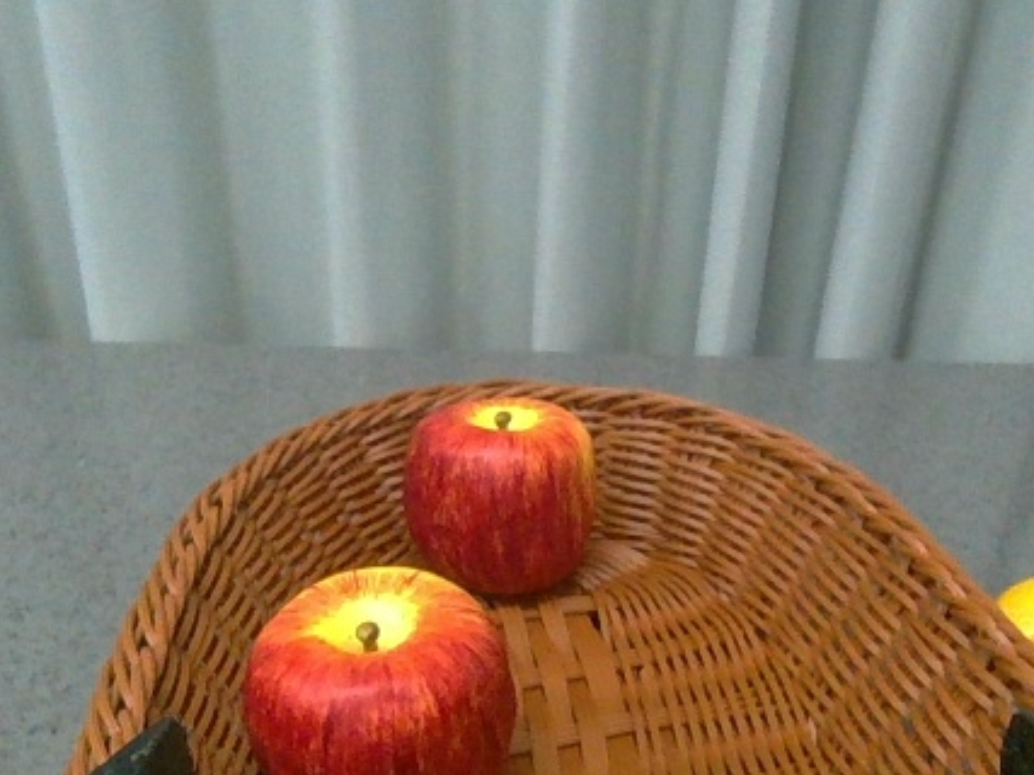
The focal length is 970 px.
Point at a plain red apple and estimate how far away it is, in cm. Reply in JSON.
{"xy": [378, 689], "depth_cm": 23.4}
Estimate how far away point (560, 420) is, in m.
0.35
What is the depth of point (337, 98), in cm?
56.1
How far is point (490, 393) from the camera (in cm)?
39.6
